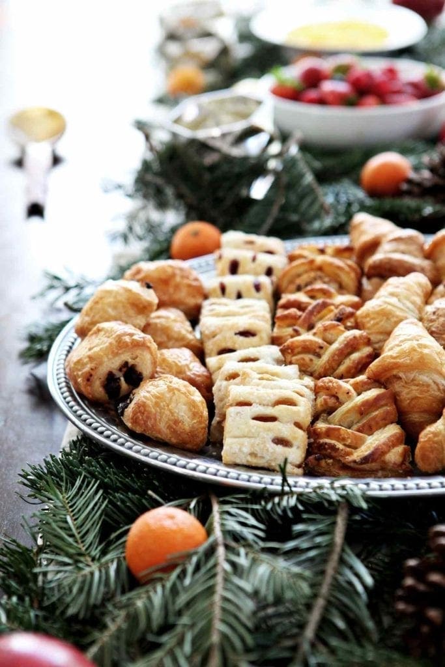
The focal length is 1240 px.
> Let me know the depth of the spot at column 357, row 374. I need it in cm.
Approximately 79.7 cm.
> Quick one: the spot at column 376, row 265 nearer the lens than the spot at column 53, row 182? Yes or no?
Yes
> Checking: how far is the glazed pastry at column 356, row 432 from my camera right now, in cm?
Roughly 74.8 cm from the viewpoint.
